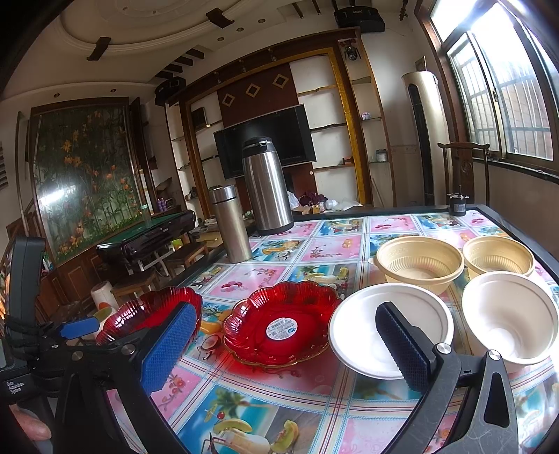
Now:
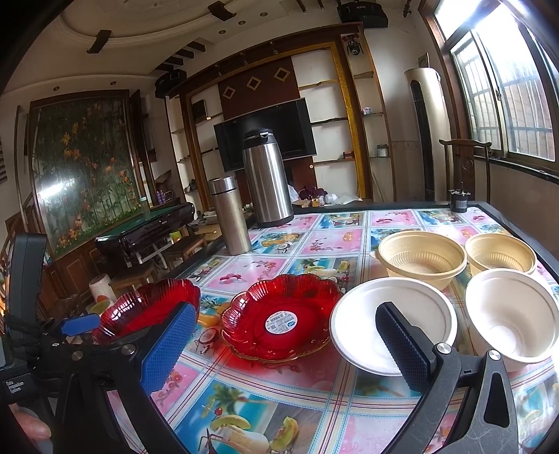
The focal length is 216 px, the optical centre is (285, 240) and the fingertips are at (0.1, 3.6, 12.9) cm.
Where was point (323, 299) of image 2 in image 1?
[322, 305]
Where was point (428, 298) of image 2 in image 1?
[426, 302]
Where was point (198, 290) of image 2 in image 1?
[200, 297]
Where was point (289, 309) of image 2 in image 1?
[289, 316]
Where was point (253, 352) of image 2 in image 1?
[254, 357]
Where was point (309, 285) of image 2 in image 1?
[309, 292]
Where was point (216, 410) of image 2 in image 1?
[218, 414]
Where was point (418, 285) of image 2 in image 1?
[416, 290]
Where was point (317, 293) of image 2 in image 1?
[316, 299]
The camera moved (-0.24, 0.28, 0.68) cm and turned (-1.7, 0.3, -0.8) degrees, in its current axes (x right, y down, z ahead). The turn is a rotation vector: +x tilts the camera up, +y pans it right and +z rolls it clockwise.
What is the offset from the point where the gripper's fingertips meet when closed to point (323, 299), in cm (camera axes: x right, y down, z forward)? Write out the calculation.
In image 1: (322, 305)
Lens distortion: small
Without the rotation = (322, 305) rotated by (1.7, -0.3, 0.8) degrees = (320, 299)
Parallax in x = 320 - 323 = -3 px, too small to triangulate
Estimated depth ~ 29.3 cm
Right of the camera ~ 5.4 cm
Down from the camera ~ 8.3 cm
From the fingertips = (right, down, depth) - fingertips = (5.4, 8.3, 29.3) - (0.1, 3.6, 12.9) = (5.3, 4.7, 16.4) cm
Between the fingers? no
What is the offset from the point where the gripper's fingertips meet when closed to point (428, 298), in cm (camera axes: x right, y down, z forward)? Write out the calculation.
In image 1: (426, 302)
Lens distortion: too large to triangulate
Estimated depth ~ 19.3 cm
Right of the camera ~ 15.8 cm
Down from the camera ~ 6.4 cm
From the fingertips = (right, down, depth) - fingertips = (15.8, 6.4, 19.3) - (0.1, 3.6, 12.9) = (15.7, 2.8, 6.4) cm
Between the fingers? no
